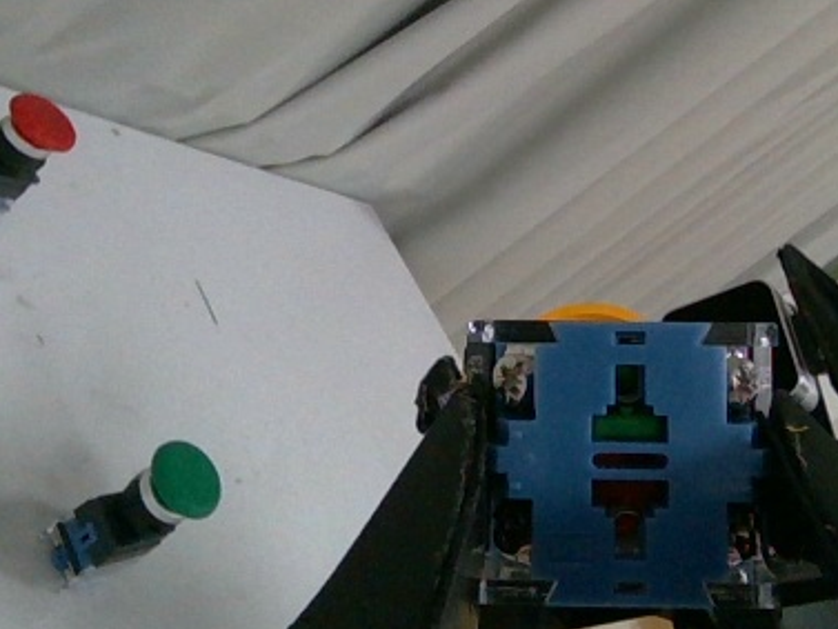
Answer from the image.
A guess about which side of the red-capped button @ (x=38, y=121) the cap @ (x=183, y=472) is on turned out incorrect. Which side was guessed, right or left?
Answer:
Left
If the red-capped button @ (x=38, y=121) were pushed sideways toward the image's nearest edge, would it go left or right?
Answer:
Left
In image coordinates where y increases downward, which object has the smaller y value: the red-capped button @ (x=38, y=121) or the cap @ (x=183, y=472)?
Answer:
The red-capped button
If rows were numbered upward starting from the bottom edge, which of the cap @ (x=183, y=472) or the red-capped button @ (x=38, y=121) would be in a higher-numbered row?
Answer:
The red-capped button
